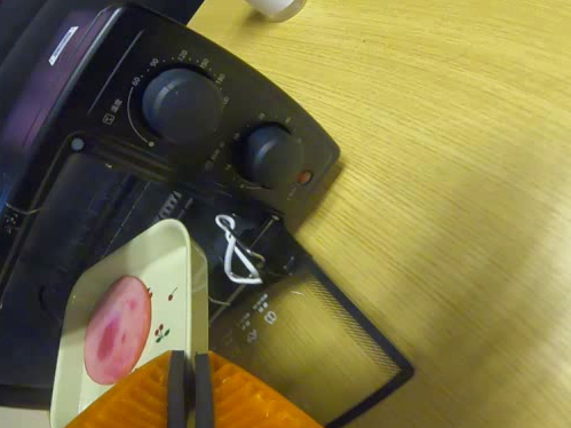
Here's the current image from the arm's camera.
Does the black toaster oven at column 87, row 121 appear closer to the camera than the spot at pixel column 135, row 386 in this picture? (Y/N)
N

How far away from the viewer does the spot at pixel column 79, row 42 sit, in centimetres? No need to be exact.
Approximately 13 centimetres

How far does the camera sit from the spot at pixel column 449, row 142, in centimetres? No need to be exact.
Approximately 24 centimetres

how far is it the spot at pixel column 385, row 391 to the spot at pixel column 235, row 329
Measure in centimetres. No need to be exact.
Approximately 14 centimetres

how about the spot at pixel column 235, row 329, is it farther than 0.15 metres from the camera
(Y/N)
Y

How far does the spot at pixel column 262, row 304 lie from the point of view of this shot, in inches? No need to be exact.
Approximately 11 inches

